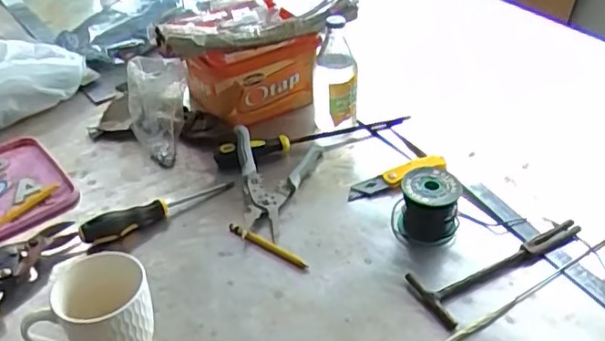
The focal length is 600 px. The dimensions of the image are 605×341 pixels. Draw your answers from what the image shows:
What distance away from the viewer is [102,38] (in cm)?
115.8

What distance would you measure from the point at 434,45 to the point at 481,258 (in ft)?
1.422

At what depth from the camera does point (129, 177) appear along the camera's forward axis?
0.852m

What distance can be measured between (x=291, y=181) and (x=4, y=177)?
1.312 ft

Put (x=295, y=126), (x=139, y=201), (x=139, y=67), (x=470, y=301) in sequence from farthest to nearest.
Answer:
(x=295, y=126)
(x=139, y=67)
(x=139, y=201)
(x=470, y=301)

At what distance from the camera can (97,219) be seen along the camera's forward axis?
0.731m

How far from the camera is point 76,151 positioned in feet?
2.987

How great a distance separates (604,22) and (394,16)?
117.0cm

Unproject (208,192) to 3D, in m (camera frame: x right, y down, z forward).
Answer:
(-0.130, 0.031, 0.818)

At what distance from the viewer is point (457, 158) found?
2.801 feet

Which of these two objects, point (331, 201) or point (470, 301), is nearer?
point (470, 301)

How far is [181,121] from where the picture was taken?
927mm

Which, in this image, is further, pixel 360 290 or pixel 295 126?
pixel 295 126

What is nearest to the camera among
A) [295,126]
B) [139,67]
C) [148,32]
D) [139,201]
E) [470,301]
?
[470,301]

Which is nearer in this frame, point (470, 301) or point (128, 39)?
point (470, 301)

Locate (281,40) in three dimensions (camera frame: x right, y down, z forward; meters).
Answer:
(-0.032, -0.193, 0.887)

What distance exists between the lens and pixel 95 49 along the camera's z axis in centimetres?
107.4

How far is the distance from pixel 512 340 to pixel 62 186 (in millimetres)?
600

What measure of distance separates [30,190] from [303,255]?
0.396 metres

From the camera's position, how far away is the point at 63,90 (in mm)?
1013

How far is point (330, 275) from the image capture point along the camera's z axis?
2.261ft

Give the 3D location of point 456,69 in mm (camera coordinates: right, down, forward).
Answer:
(253, -165, 976)

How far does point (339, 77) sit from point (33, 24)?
732 mm
